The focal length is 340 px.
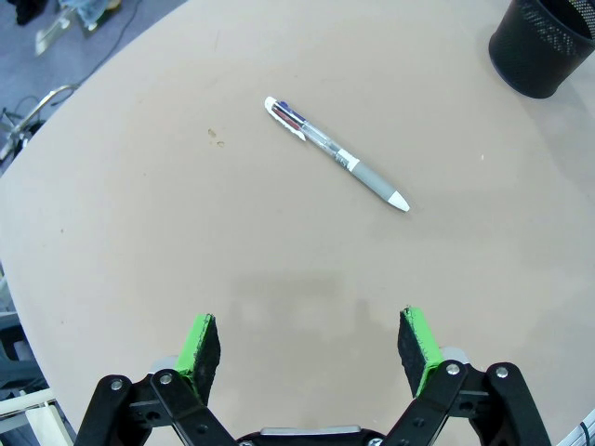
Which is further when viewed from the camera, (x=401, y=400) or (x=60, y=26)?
(x=60, y=26)

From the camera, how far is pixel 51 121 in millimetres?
302

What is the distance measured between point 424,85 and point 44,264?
1.330 ft

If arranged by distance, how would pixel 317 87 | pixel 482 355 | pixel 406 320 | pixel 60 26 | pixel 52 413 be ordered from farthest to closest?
pixel 60 26
pixel 52 413
pixel 317 87
pixel 482 355
pixel 406 320

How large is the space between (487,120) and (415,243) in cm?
12.3

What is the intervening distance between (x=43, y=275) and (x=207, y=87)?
0.846ft

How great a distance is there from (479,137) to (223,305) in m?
0.24

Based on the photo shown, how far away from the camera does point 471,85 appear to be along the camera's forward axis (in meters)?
0.24

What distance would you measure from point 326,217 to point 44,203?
298 millimetres

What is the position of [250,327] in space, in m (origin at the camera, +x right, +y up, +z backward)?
(-0.035, -0.076, -0.247)

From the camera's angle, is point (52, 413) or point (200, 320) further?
point (52, 413)

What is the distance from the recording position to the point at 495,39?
0.23 m

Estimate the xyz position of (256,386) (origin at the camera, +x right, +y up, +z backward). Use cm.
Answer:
(-3.2, -12.4, -24.2)

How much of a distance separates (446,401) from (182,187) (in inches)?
9.72

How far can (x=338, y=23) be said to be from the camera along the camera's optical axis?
10.45 inches

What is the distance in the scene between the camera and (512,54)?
209 mm

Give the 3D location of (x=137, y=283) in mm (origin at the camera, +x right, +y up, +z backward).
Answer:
(-137, -48, -265)

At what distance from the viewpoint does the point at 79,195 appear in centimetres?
28.4

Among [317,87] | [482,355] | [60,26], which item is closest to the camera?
[482,355]

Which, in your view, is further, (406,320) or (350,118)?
(350,118)

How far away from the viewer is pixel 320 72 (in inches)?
10.32

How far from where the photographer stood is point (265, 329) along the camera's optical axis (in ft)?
0.81

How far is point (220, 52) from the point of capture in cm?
27.8
